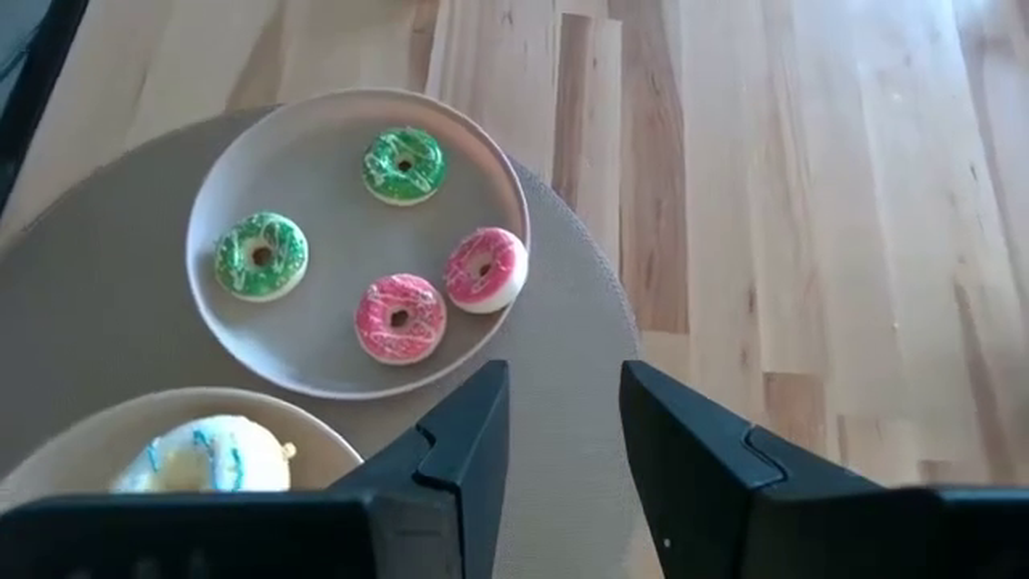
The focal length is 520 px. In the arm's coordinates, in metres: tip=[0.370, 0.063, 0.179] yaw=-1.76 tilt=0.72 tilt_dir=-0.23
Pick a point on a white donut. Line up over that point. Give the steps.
White donut: pixel (219, 455)
Where the gripper would land: (527, 445)
Offset right in the picture ≈ -0.135 m
Offset up in the picture ≈ -0.011 m
Picture right, in the arm's axes = (cos(yaw), sin(yaw)) = (cos(-1.76), sin(-1.76)) = (-0.188, -0.982)
Picture up, in the arm's axes = (-sin(yaw), cos(yaw)) = (0.982, -0.188)
Move = offset right × picture right + offset up × picture up = -0.135 × (-0.188, -0.982) + (-0.011) × (0.982, -0.188) = (0.015, 0.135) m
Target = tip + move = (0.370, 0.063) + (0.015, 0.135) = (0.385, 0.198) m
Length of the move = √(0.015² + 0.135²) = 0.136 m
Lined up before the move (within 0.02 m)? 0.136 ≥ 0.02, so no
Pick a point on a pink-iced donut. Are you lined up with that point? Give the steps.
Pink-iced donut: pixel (402, 307)
Where the gripper would land: (527, 445)
Offset right in the picture ≈ -0.069 m
Offset up in the picture ≈ 0.069 m
Picture right, in the arm's axes = (cos(yaw), sin(yaw)) = (cos(-1.76), sin(-1.76)) = (-0.188, -0.982)
Picture up, in the arm's axes = (-sin(yaw), cos(yaw)) = (0.982, -0.188)
Move = offset right × picture right + offset up × picture up = -0.069 × (-0.188, -0.982) + 0.069 × (0.982, -0.188) = (0.081, 0.055) m
Target = tip + move = (0.370, 0.063) + (0.081, 0.055) = (0.451, 0.118) m
Length of the move = √(0.081² + 0.055²) = 0.098 m
Lined up (within 0.02 m)? 0.098 ≥ 0.02, so no
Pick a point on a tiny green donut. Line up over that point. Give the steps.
Tiny green donut: pixel (262, 248)
Where the gripper would land: (527, 445)
Offset right in the picture ≈ -0.146 m
Offset up in the picture ≈ 0.099 m
Picture right, in the arm's axes = (cos(yaw), sin(yaw)) = (cos(-1.76), sin(-1.76)) = (-0.188, -0.982)
Picture up, in the arm's axes = (-sin(yaw), cos(yaw)) = (0.982, -0.188)
Move = offset right × picture right + offset up × picture up = -0.146 × (-0.188, -0.982) + 0.099 × (0.982, -0.188) = (0.125, 0.125) m
Target = tip + move = (0.370, 0.063) + (0.125, 0.125) = (0.495, 0.188) m
Length of the move = √(0.125² + 0.125²) = 0.177 m
Lined up before the move (within 0.02 m)? 0.177 ≥ 0.02, so no
